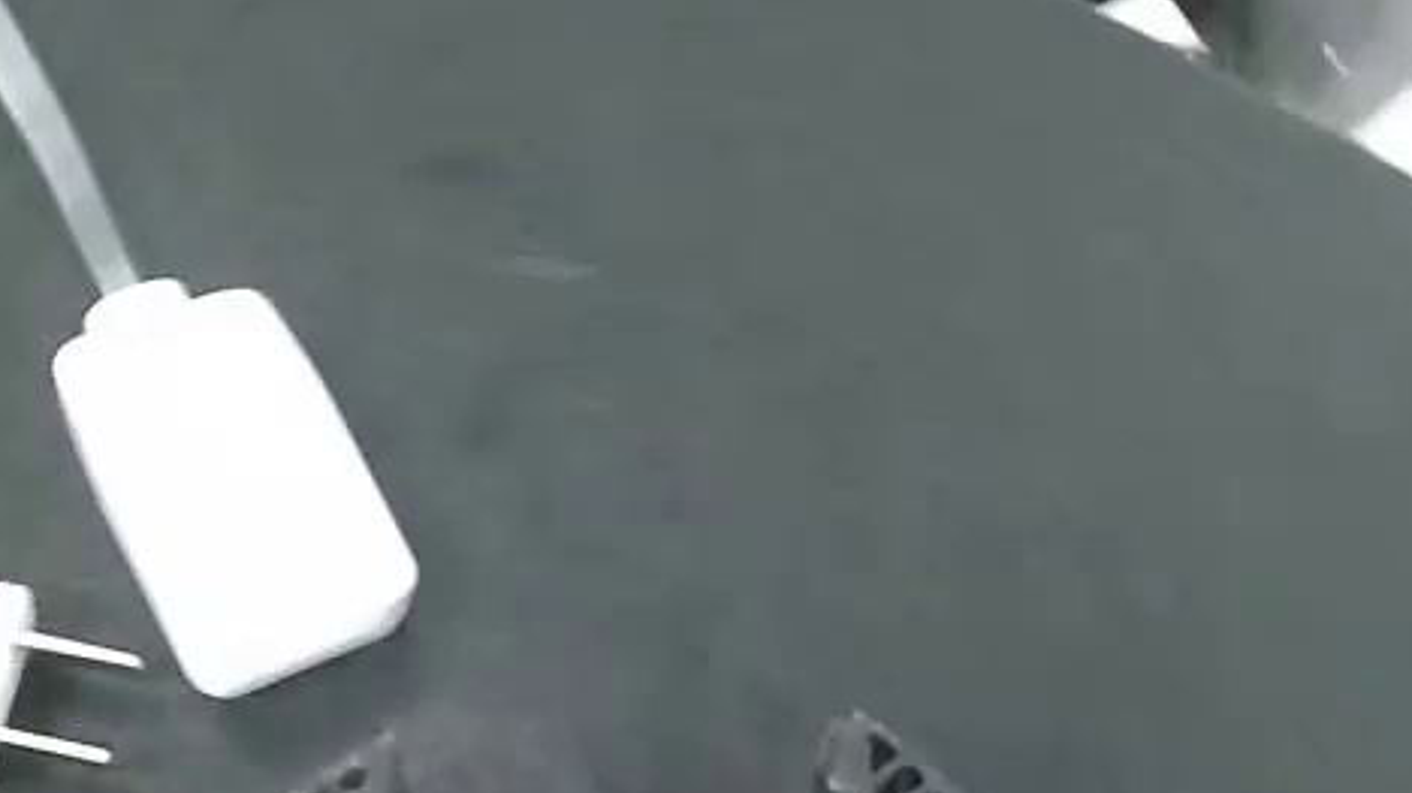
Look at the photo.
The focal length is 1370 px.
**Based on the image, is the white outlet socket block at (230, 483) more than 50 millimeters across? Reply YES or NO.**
NO

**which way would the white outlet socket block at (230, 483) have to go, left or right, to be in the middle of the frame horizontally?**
right

